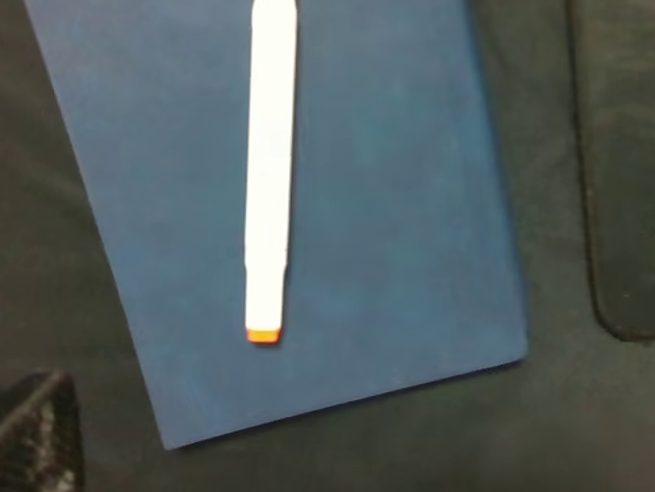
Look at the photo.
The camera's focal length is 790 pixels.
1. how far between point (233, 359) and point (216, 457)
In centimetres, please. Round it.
They're about 5 cm apart.
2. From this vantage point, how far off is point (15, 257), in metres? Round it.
Somewhere near 0.33 m.
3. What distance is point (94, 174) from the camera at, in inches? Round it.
Looks like 12 in.
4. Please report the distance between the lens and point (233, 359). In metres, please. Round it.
Looks like 0.32 m.
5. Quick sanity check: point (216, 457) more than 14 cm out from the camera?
Yes
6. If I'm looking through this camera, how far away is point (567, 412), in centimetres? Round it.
34 cm, roughly.
